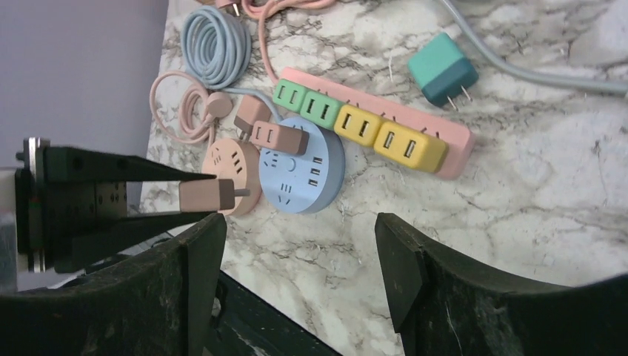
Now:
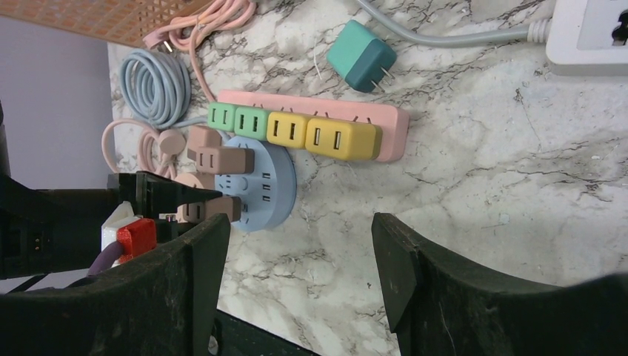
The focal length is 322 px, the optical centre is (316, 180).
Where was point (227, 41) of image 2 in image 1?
[301, 19]
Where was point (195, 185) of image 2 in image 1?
[236, 153]
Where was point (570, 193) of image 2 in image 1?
[624, 253]
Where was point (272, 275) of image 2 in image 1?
[292, 256]
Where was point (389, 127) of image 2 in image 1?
[456, 146]
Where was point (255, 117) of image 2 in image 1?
[326, 105]
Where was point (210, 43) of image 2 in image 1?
[282, 17]
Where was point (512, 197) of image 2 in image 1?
[562, 243]
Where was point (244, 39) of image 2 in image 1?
[318, 22]
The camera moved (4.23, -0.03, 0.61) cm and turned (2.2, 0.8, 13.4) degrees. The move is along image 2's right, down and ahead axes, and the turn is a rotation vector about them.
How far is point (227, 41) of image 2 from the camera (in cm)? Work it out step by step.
Same point in image 1: (301, 19)
Lens distortion: small
With the camera's turn undone = (301, 19) rotated by (-2.2, -0.8, -13.4) degrees = (262, 42)
Parallax in x = 262 − 227 = 35 px
Pixels from centre = 262 − 316 = -54 px
Depth = (focal length × move right − pixels from centre × move ahead) / parallax = (322 × 4.23 − (-54) × 0.61) / 35 = (1362.06 − (-32.94)) / 35 = 1395 / 35 = 39.9 cm
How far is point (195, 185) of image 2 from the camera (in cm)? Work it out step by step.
Same point in image 1: (236, 153)
Lens distortion: small
With the camera's turn undone = (236, 153) rotated by (-2.2, -0.8, -13.4) degrees = (229, 185)
Parallax in x = 229 − 195 = 34 px
Pixels from centre = 229 − 316 = -87 px
Depth = (focal length × move right − pixels from centre × move ahead) / parallax = (322 × 4.23 − (-87) × 0.61) / 34 = (1362.06 − (-53.07)) / 34 = 1415.13 / 34 = 41.6 cm
